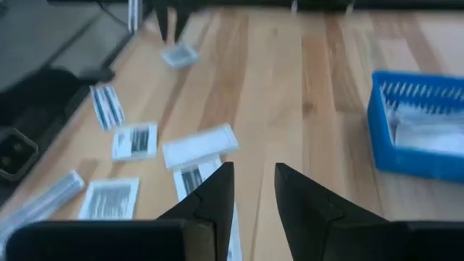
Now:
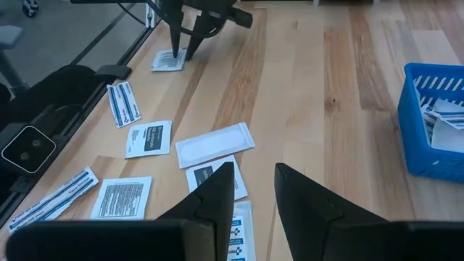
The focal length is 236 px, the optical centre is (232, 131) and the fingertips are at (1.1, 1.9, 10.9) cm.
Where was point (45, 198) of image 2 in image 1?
[28, 201]
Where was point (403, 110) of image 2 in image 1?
[371, 113]
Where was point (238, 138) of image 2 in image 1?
[222, 139]
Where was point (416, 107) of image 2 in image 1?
[382, 110]
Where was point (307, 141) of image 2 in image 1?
[287, 141]
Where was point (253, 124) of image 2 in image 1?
[237, 126]
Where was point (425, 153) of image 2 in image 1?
[389, 151]
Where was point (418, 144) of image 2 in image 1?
[384, 143]
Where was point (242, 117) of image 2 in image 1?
[226, 119]
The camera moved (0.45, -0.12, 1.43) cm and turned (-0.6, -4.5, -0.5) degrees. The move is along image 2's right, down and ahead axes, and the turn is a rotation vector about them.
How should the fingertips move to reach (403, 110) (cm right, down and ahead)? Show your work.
Match in image 1: (371, 113)
Lens distortion: small
Corrected for the turn = (371, 113) rotated by (0.6, 4.5, 0.5) degrees = (398, 111)
Shift in x = 398 - 403 = -5 px, too small to triangulate
Depth: about 25.3 cm
Right of the camera: about 18.5 cm
Down from the camera: about -2.3 cm
From the fingertips = (right, down, depth) - fingertips = (18.5, -2.3, 25.3) - (1.1, 1.9, 10.9) = (17.4, -4.2, 14.4) cm
Would closing now pinch that exact spot? no
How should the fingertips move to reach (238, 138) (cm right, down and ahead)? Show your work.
Match in image 1: (222, 139)
Lens distortion: small
Corrected for the turn = (222, 139) rotated by (0.6, 4.5, 0.5) degrees = (240, 137)
Shift in x = 240 - 238 = 2 px, too small to triangulate
Depth: about 27.9 cm
Right of the camera = (x - centre x) * depth / focal length = (238 - 232) * 27.9 / 236 = 0.7 cm
Down from the camera = (y - centre y) * depth / focal length = (138 - 131) * 27.9 / 236 = 0.8 cm
From the fingertips = (right, down, depth) - fingertips = (0.7, 0.8, 27.9) - (1.1, 1.9, 10.9) = (-0.4, -1.1, 17.0) cm
Would closing now pinch that exact spot? no
